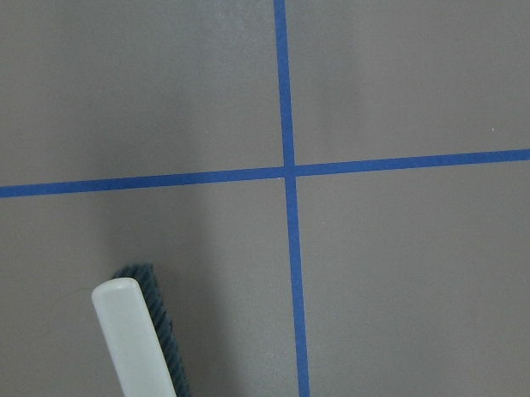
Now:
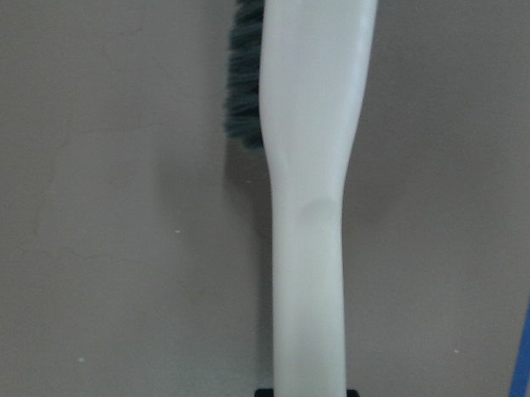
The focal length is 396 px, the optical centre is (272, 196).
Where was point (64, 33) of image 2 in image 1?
[5, 342]
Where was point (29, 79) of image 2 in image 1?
out of view
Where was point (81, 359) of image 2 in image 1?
out of view
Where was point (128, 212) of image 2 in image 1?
out of view
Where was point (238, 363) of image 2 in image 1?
out of view
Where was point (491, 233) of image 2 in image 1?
out of view
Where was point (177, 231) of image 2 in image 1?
out of view
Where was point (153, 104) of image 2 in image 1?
[60, 371]
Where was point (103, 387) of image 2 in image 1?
out of view
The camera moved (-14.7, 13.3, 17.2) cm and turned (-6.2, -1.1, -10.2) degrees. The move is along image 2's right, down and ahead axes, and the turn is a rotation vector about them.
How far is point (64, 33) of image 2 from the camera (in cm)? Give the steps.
Match in image 1: (5, 342)
Lens distortion: small
Without the rotation = (5, 342) rotated by (6.2, 1.1, 10.2) degrees = (6, 247)
Shift in y = 247 - 33 = 214 px
Pixels from centre = 247 - 196 = 51 px
Depth = (focal length * move down - pixels from centre * move ahead) / shift = (396 * 13.3 - 51 * 17.2) / 214 = (5266.8 - 877.2) / 214 = 4389.6 / 214 = 20.5 cm
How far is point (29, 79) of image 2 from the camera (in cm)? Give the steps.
Match in image 1: out of view, so can't triangulate
Depth ~ 20.8 cm
